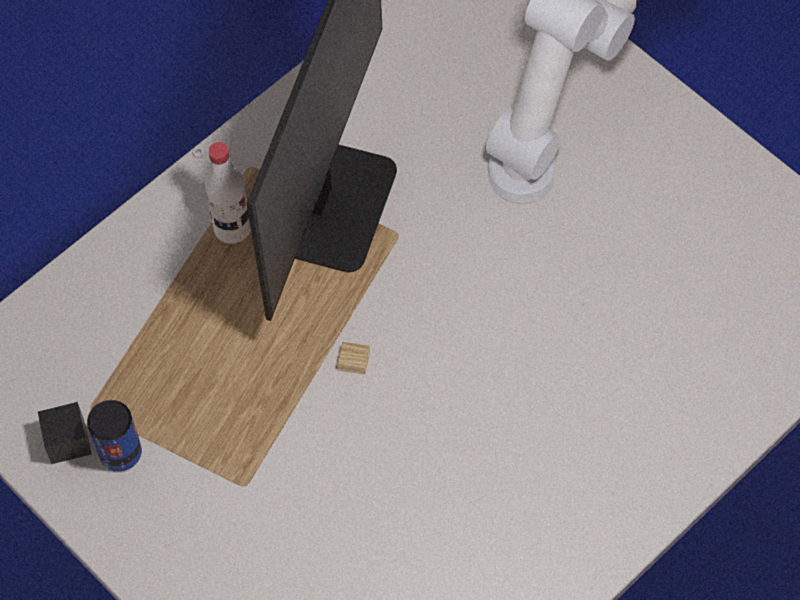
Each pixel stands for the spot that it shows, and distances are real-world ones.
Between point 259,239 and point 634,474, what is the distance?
67.9 cm

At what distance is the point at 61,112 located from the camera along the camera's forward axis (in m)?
4.471

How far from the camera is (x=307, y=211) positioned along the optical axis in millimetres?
3193

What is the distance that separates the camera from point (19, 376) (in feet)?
10.628

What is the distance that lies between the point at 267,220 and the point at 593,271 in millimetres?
607

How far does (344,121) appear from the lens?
3.286 metres

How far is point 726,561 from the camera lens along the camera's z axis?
396.3 cm

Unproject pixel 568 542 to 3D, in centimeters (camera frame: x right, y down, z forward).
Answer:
(24.8, 35.7, 309.2)

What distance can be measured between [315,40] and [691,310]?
0.753 metres

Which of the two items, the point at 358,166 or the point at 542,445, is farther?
the point at 358,166

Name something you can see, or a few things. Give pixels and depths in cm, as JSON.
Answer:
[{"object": "block", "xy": [353, 358], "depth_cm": 321.2}, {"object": "bottle", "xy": [226, 196], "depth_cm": 321.5}]

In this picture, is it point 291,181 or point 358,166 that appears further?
point 358,166

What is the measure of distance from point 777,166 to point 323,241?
2.440 ft

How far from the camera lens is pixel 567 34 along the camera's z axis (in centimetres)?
309.2

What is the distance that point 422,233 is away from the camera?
3343mm

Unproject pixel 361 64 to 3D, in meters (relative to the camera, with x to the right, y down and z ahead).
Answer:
(-0.061, -0.370, 3.299)

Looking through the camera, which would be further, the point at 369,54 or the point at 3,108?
the point at 3,108

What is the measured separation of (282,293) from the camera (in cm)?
329.5
